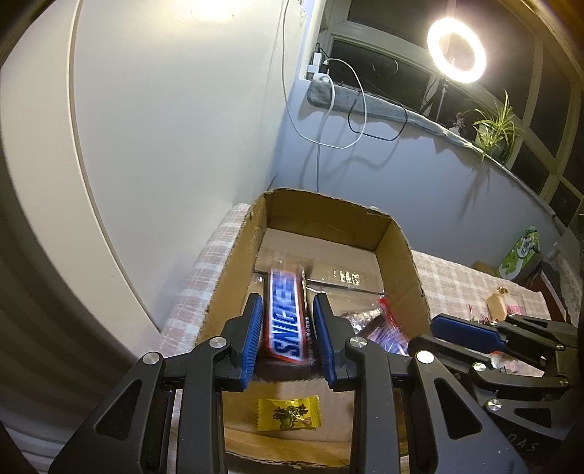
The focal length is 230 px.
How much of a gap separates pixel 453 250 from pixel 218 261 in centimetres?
93.1

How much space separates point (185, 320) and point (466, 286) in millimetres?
412

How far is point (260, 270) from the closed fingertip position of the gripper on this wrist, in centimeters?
11.1

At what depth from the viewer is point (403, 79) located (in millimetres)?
951

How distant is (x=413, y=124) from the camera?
522mm

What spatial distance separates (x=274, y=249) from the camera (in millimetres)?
267

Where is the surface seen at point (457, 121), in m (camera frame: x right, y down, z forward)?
(0.908, -0.649, 0.813)

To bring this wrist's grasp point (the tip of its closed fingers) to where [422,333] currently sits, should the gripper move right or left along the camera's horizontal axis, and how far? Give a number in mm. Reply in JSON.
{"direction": "right", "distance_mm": 117}

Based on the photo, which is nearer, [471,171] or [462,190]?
[471,171]

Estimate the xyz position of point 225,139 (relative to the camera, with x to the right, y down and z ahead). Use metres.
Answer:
(-0.076, -0.126, 0.246)

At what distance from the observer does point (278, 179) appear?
0.742 m

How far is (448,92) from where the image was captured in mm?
537

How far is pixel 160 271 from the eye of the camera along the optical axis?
179 mm

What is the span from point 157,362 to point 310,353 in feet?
0.223

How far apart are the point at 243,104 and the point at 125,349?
1.007 feet

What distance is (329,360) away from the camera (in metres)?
0.072

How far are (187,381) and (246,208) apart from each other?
1.079 feet

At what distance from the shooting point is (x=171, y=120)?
0.437 feet

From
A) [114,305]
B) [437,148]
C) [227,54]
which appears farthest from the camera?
[437,148]

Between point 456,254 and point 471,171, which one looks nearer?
point 471,171

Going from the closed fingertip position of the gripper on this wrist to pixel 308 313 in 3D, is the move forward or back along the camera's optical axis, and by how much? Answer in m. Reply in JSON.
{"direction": "back", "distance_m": 0.020}

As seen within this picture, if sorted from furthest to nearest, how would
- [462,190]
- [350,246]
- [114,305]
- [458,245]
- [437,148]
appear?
[458,245]
[462,190]
[437,148]
[350,246]
[114,305]

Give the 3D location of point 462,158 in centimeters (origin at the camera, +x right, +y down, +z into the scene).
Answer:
(58.0, -27.7, 53.8)

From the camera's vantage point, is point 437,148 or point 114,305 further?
point 437,148

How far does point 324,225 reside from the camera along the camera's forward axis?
29.0 centimetres

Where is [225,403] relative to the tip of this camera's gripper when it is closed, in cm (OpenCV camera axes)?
(-4.7, 8.9, 0.4)

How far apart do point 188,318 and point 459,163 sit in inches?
32.64
